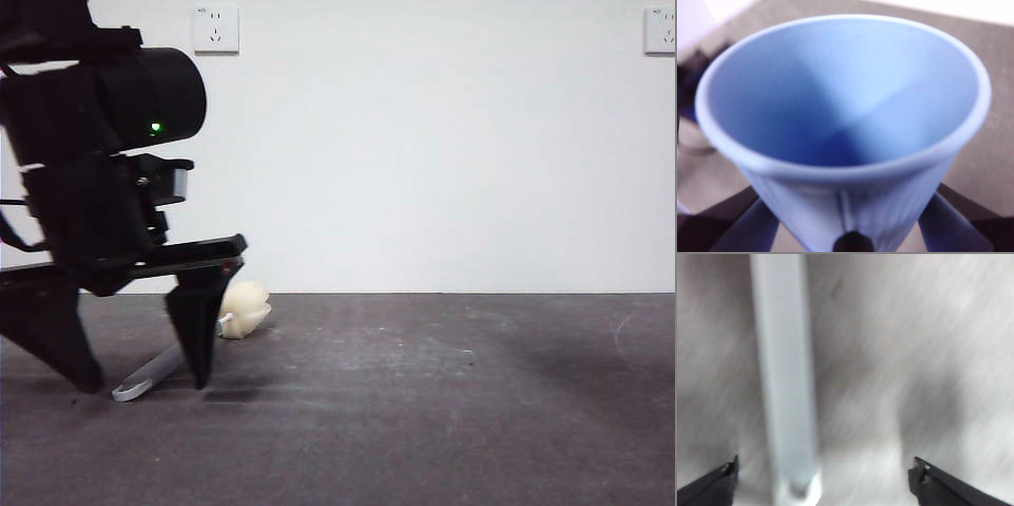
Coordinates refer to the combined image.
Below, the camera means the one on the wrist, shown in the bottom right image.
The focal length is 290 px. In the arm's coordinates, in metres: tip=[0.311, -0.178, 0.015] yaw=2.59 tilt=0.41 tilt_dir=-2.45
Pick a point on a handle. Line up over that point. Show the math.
Handle: pixel (785, 383)
Spot straight below the gripper: (824, 465)
Gap right in the image: about -0.018 m
Gap up in the image: about 0.039 m
Image right, in the arm's axes = (cos(yaw), sin(yaw)) = (cos(2.59), sin(2.59)) = (-0.852, 0.524)
Image up, in the arm's axes = (-sin(yaw), cos(yaw)) = (-0.524, -0.852)
Move = gap right * image right + gap up * image up = -0.018 * (-0.852, 0.524) + 0.039 * (-0.524, -0.852) = (-0.005, -0.043) m
Target = tip + move = (0.311, -0.178) + (-0.005, -0.043) = (0.306, -0.221) m
Length of the move = sqrt((-0.005)^2 + (-0.043)^2) = 0.043 m
Lined up already (within 0.02 m)? 0.043 >= 0.02, so no
